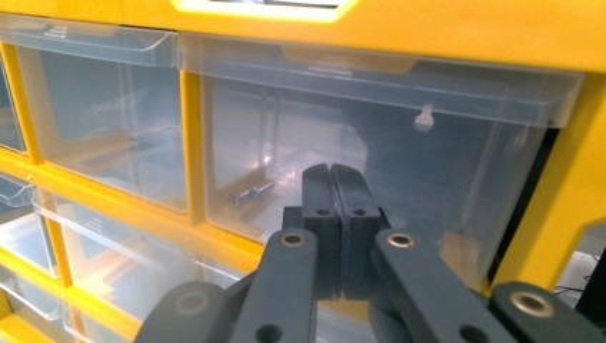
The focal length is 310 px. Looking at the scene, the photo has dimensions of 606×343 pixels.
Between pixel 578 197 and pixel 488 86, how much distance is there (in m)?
0.035

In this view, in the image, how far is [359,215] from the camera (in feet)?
0.275

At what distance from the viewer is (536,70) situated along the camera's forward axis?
0.230 ft

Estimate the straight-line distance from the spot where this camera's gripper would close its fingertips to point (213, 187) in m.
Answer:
0.059

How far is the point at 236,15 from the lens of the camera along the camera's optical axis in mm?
93

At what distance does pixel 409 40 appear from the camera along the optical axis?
7.6cm

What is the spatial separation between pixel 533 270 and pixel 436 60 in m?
0.054

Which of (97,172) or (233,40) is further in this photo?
(97,172)

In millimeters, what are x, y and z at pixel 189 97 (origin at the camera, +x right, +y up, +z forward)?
(-44, 28, 121)

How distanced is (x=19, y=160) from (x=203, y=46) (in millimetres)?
167

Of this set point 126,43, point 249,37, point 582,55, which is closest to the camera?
point 582,55

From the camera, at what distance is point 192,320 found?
0.050 m

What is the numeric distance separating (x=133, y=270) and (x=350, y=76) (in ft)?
0.554

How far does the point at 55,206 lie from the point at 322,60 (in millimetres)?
186

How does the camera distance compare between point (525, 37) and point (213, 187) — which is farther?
point (213, 187)

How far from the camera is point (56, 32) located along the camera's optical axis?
0.132 meters

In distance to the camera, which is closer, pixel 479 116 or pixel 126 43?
pixel 479 116

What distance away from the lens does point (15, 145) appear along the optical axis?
0.192 meters

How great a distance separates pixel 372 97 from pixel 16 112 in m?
0.201

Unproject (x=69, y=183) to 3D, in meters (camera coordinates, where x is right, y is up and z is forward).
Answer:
(-0.130, -0.007, 0.172)

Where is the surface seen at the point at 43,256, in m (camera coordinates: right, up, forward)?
(-0.190, -0.063, 0.226)

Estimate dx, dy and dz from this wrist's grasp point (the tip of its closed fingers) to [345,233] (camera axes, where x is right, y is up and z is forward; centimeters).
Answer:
(0.2, -1.0, -3.1)

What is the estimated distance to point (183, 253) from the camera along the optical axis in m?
0.151

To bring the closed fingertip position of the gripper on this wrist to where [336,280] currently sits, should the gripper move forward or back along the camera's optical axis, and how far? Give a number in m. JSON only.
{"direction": "back", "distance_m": 0.031}

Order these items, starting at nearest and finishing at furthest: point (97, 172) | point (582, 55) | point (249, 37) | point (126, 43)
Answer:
point (582, 55) < point (249, 37) < point (126, 43) < point (97, 172)

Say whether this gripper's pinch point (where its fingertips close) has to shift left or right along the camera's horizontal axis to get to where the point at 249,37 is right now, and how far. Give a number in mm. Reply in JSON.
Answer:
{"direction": "left", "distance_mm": 25}

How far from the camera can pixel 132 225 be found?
0.157m
